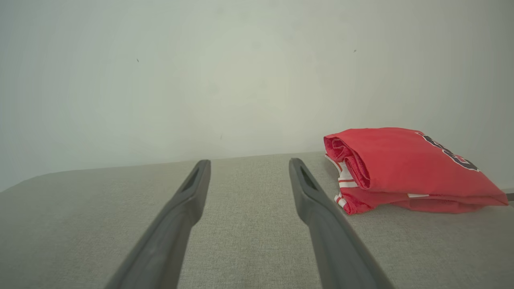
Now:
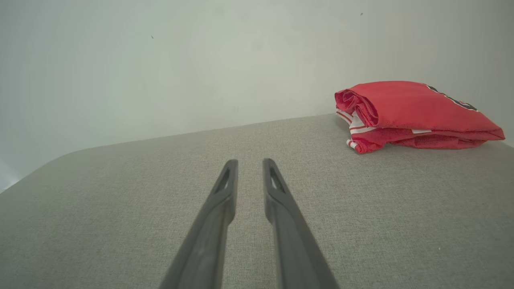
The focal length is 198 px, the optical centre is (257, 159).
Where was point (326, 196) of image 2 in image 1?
[306, 276]
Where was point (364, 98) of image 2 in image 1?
[354, 151]
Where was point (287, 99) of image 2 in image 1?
[276, 131]
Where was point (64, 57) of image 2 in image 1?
[45, 75]
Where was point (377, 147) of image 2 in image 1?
[368, 209]
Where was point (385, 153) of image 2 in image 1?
[377, 215]
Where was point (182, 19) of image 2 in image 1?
[170, 46]
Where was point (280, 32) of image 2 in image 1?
[271, 65]
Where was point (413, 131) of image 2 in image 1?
[409, 194]
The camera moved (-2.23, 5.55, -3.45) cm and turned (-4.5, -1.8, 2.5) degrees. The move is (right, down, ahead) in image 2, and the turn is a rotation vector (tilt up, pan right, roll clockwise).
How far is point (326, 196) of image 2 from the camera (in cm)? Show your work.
Match in image 1: (306, 276)
Lens distortion: small
With the camera's turn undone = (306, 276) rotated by (4.5, 1.8, -2.5) degrees = (315, 255)
Shift in y = 255 - 196 = 59 px
Pixels from centre = 255 - 159 = 96 px
Depth = (focal length · move down - pixels from centre · move ahead) / shift = (198 · 5.55 - 96 · (-3.45)) / 59 = (1098.9 - (-331.2)) / 59 = 1430.1 / 59 = 24.2 cm
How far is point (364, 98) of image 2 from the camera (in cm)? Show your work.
Match in image 1: (354, 151)
Lens distortion: small
With the camera's turn undone = (354, 151) rotated by (4.5, 1.8, -2.5) degrees = (362, 131)
Shift in y = 131 - 98 = 33 px
Pixels from centre = 131 - 159 = -28 px
Depth = (focal length · move down - pixels from centre · move ahead) / shift = (198 · 5.55 - (-28) · (-3.45)) / 33 = (1098.9 - 96.6) / 33 = 1002.3 / 33 = 30.4 cm
